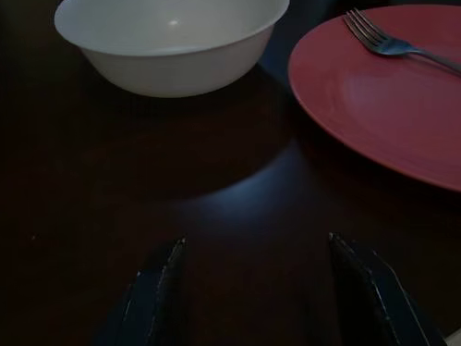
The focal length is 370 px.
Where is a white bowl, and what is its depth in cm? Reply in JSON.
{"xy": [161, 38], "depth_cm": 30.0}
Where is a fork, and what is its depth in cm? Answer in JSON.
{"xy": [371, 36], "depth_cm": 28.5}
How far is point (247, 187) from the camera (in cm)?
20.9
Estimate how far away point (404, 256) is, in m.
0.174
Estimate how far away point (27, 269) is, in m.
0.184
